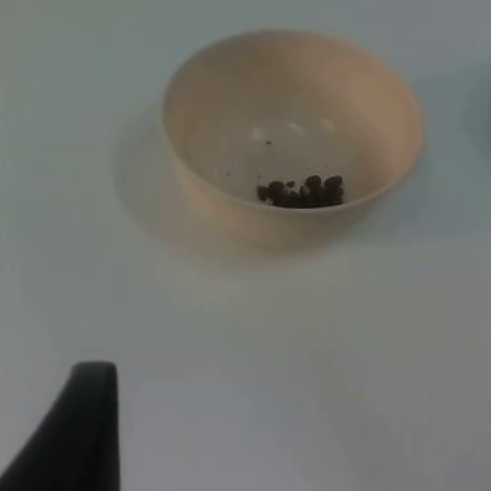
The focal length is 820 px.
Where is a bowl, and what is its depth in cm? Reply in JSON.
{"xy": [269, 106], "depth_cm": 52.7}
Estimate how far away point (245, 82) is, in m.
0.516
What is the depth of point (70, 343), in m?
0.444
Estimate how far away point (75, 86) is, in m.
0.577
